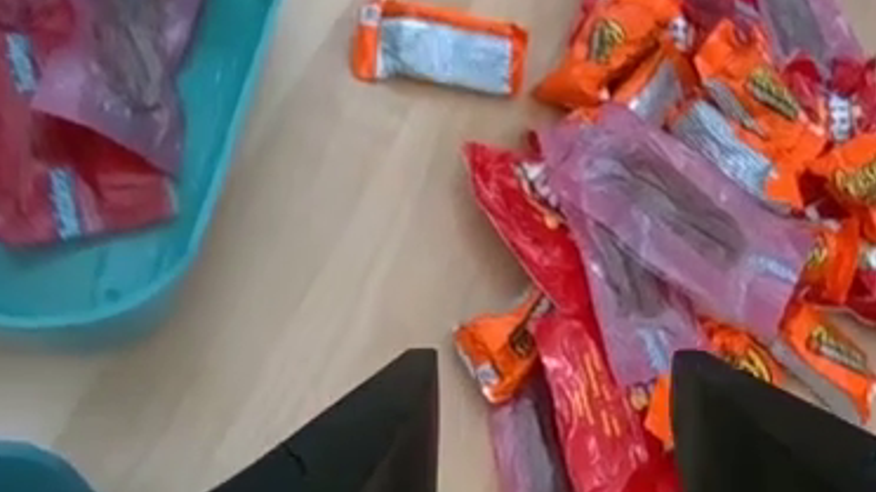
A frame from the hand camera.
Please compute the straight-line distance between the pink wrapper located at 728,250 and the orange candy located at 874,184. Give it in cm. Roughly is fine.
10
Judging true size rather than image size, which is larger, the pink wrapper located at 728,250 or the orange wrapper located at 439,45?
pink wrapper
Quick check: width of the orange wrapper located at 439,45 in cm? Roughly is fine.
3
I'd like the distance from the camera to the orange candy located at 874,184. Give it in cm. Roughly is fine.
37
